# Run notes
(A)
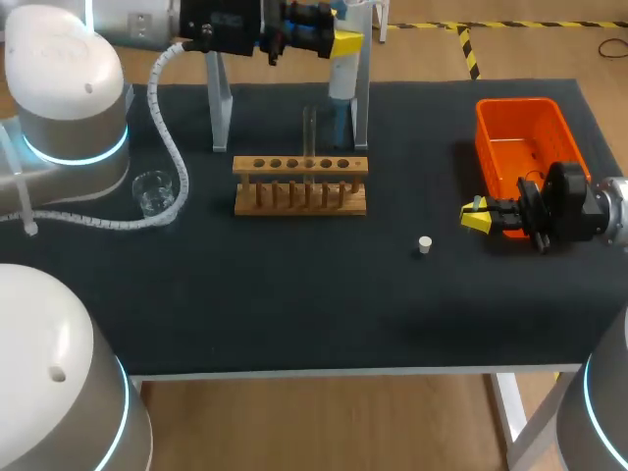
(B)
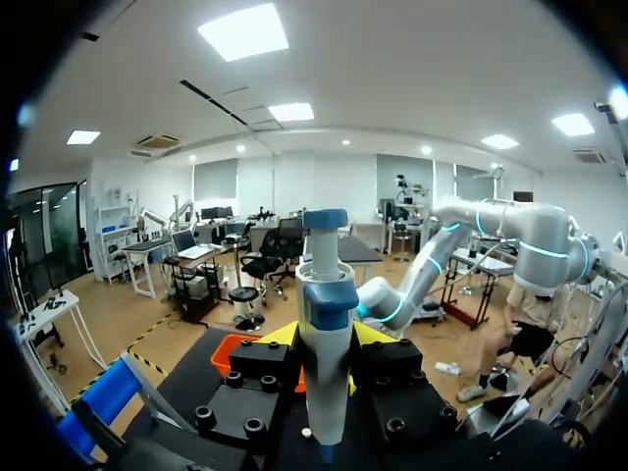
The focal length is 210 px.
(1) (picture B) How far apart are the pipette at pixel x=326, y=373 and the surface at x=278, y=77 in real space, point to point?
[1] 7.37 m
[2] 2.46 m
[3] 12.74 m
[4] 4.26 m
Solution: [2]
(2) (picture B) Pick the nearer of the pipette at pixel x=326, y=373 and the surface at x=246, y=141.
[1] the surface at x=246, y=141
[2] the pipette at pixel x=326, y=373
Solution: [2]
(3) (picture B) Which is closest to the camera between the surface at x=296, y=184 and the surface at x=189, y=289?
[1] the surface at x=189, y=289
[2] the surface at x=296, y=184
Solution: [1]
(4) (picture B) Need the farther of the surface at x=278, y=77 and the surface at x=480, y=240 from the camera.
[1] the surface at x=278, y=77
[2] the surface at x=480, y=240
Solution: [2]
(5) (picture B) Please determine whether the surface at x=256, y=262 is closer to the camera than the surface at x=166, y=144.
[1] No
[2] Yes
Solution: [2]
